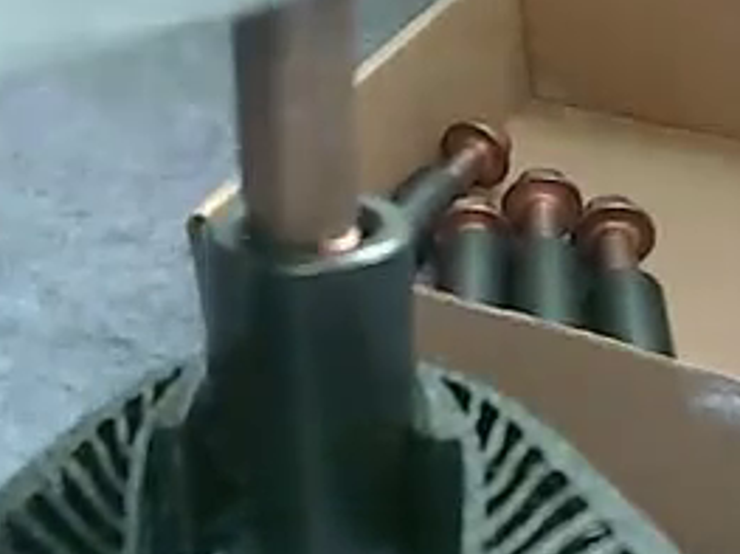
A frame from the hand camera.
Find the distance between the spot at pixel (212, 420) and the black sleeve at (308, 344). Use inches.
0.6 inches

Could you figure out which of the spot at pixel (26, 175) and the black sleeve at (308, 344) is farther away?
the spot at pixel (26, 175)

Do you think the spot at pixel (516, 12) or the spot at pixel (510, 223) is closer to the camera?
the spot at pixel (510, 223)

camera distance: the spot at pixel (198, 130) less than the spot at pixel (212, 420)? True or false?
false

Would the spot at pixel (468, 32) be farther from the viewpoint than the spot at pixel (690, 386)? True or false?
true

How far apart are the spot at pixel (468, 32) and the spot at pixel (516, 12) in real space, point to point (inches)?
1.0 inches

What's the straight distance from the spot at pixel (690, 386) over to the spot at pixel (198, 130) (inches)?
7.9 inches

